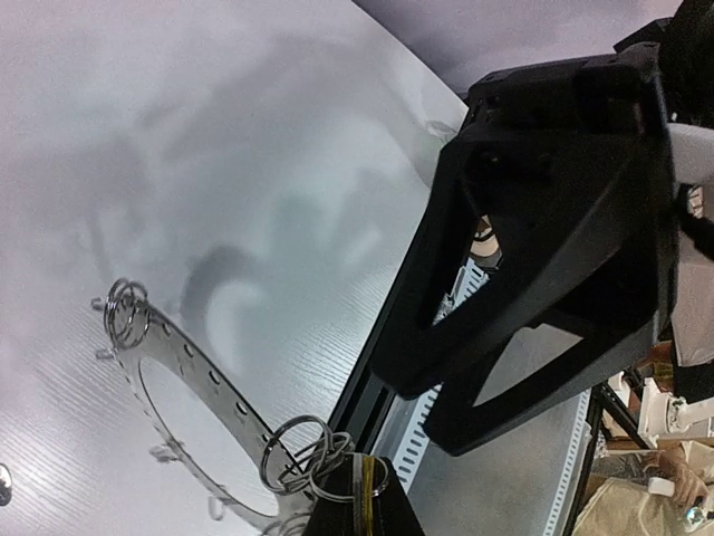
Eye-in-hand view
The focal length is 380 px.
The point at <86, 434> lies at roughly 24.0 cm from the camera.
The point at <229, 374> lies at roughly 31.7 cm from the camera.
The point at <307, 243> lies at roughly 38.6 cm from the camera.
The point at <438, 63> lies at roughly 61.1 cm from the camera.
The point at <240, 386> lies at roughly 31.9 cm from the camera.
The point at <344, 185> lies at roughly 42.7 cm from the camera.
